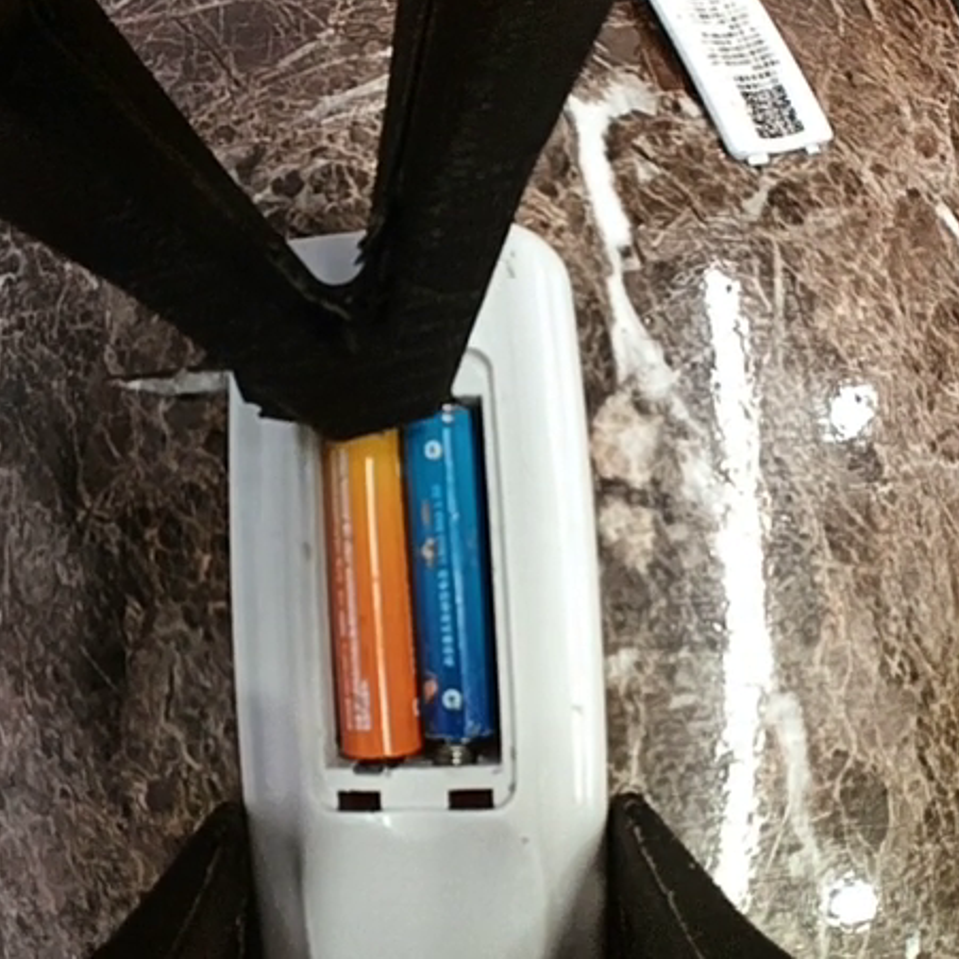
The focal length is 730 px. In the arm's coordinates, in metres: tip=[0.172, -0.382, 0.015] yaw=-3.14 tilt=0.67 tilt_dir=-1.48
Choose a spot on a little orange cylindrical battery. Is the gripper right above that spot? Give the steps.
Little orange cylindrical battery: pixel (364, 496)
Where the gripper would land: (433, 837)
Gap right in the image ~ -0.007 m
Gap up in the image ~ 0.046 m
Image right, in the arm's axes = (cos(yaw), sin(yaw)) = (cos(-3.14), sin(-3.14)) = (-1.000, -0.002)
Image up, in the arm's axes = (-sin(yaw), cos(yaw)) = (0.002, -1.000)
Move = gap right * image right + gap up * image up = -0.007 * (-1.000, -0.002) + 0.046 * (0.002, -1.000) = (0.007, -0.046) m
New position = tip + move = (0.172, -0.382) + (0.007, -0.046) = (0.179, -0.428) m
Length of the move = sqrt(0.007**2 + (-0.046)**2) = 0.047 m
Lined up (within 0.02 m)? 0.047 >= 0.02, so no
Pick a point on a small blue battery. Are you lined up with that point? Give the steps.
Small blue battery: pixel (445, 481)
Where the gripper would land: (433, 837)
Gap right in the image ~ 0.003 m
Gap up in the image ~ 0.048 m
Image right, in the arm's axes = (cos(yaw), sin(yaw)) = (cos(-3.14), sin(-3.14)) = (-1.000, -0.002)
Image up, in the arm's axes = (-sin(yaw), cos(yaw)) = (0.002, -1.000)
Move = gap right * image right + gap up * image up = 0.003 * (-1.000, -0.002) + 0.048 * (0.002, -1.000) = (-0.003, -0.048) m
New position = tip + move = (0.172, -0.382) + (-0.003, -0.048) = (0.169, -0.430) m
Length of the move = sqrt((-0.003)**2 + (-0.048)**2) = 0.048 m
Lined up (within 0.02 m)? 0.048 >= 0.02, so no
